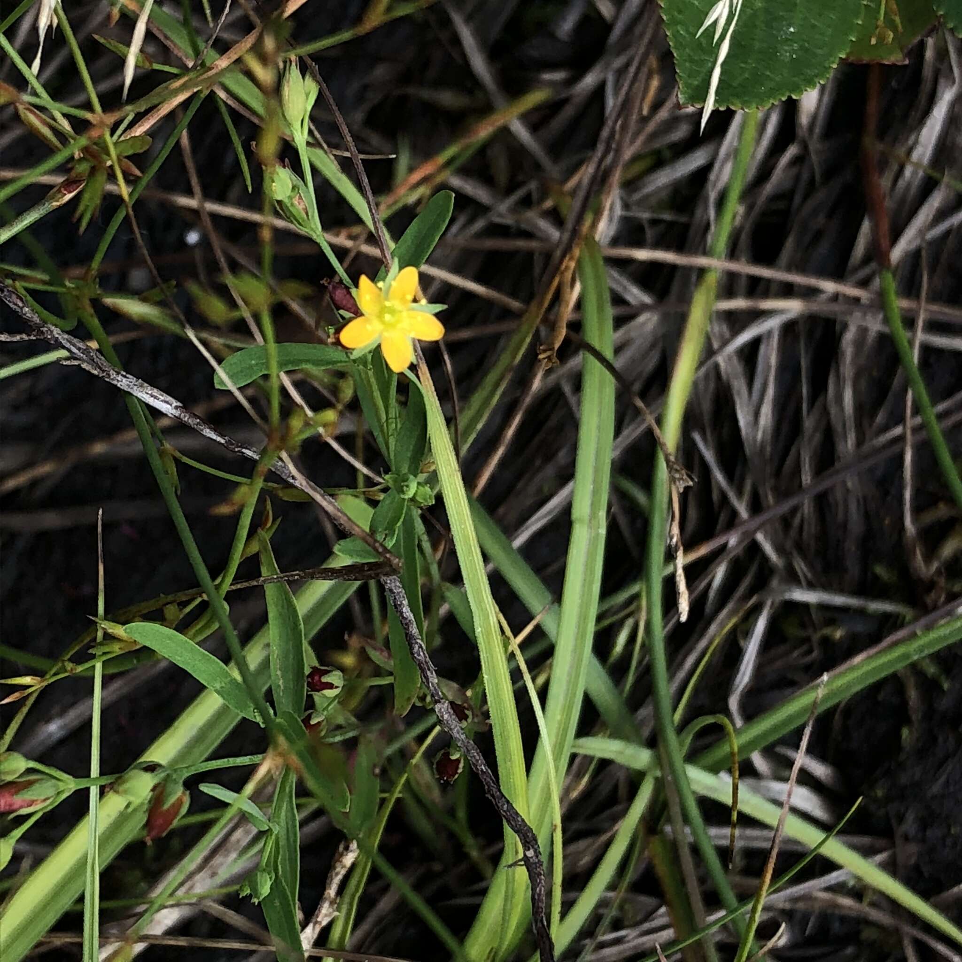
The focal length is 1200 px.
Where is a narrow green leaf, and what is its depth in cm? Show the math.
Pixel: (492, 674)
Edges: (431, 386), (515, 928)
Span in the image = √((515 − 431)² + (928 − 386)²) = 548 px
Physical span ≈ 4.1 cm
Depth = focal length × physical span / span in the image = 1200 × 4.1 / 548 = 9.0 cm
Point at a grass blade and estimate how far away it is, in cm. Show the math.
Pixel: (576, 581)
Edges: (504, 956), (595, 244)
Span in the image = √((595 − 504)² + (956 − 244)²) = 718 px
Physical span ≈ 6.1 cm
Depth = focal length × physical span / span in the image = 1200 × 6.1 / 718 = 10.2 cm
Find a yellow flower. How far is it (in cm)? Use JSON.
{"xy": [391, 319], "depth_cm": 7.6}
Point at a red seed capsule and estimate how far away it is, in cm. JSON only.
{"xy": [164, 813], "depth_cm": 7.8}
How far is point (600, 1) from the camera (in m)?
0.12
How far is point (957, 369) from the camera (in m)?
0.12
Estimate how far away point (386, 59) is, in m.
0.12
